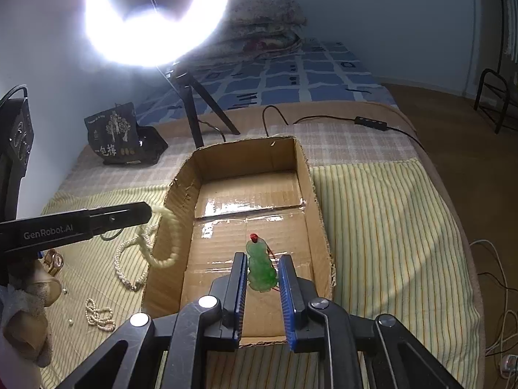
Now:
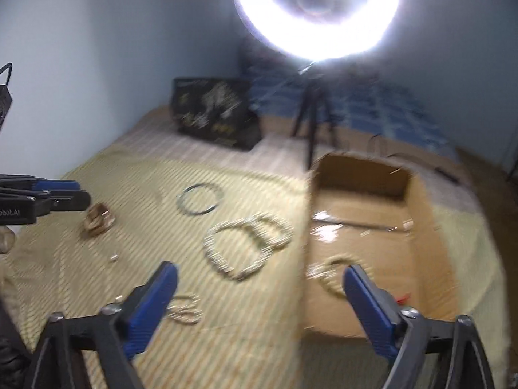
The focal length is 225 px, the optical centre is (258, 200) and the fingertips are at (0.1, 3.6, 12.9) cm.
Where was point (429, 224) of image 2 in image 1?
[311, 195]
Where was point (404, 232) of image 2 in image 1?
[298, 207]
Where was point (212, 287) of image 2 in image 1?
[120, 299]
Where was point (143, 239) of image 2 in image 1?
[80, 269]
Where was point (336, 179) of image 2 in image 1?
[217, 170]
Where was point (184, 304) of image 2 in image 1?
[105, 316]
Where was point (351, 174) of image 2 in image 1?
[229, 161]
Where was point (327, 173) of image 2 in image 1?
[206, 167]
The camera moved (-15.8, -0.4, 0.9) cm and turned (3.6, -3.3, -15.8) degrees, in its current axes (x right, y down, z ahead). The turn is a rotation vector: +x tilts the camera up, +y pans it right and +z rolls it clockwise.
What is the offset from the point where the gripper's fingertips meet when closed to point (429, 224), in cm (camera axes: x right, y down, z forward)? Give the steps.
Same point in image 1: (311, 195)
Lens distortion: too large to triangulate
Depth ≈ 23.9 cm
Right of the camera ≈ 23.2 cm
Down from the camera ≈ 3.2 cm
Offset = (right, down, depth) - fingertips = (23.2, 3.2, 23.9) - (0.1, 3.6, 12.9) = (23.1, -0.4, 11.0) cm
If I closed now, would that point be between the fingertips? no
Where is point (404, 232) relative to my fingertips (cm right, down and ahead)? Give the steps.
Same point in image 1: (298, 207)
Lens distortion: too large to triangulate
Depth ≈ 28.5 cm
Right of the camera ≈ 22.0 cm
Down from the camera ≈ 4.8 cm
Offset = (right, down, depth) - fingertips = (22.0, 4.8, 28.5) - (0.1, 3.6, 12.9) = (21.9, 1.2, 15.6) cm
If I closed now, would that point be between the fingertips? no
